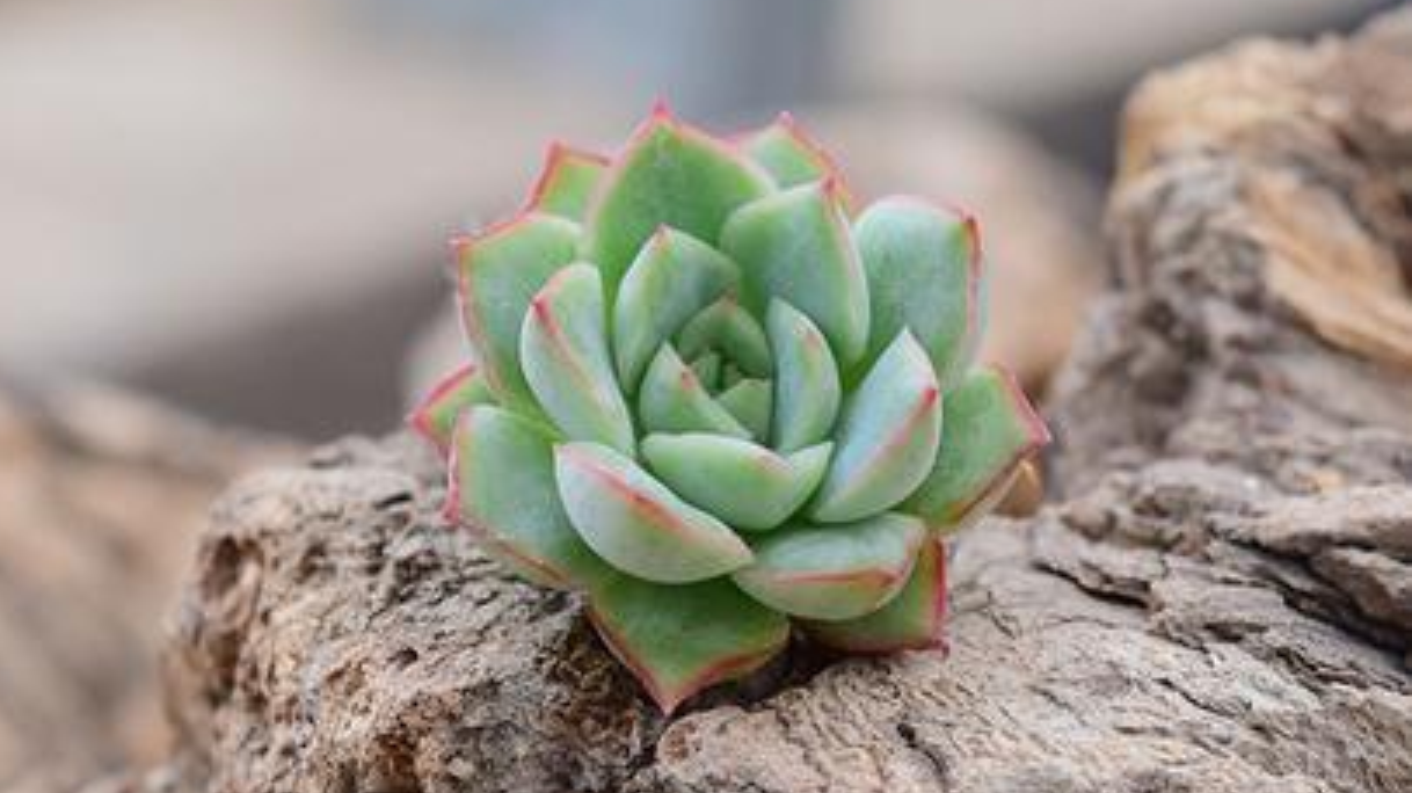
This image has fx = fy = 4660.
<question>How wide should I open the fingers to get around the green succulent rosette? Answer in a sentence.</question>
<answer>I'd say 5.7 centimetres.</answer>
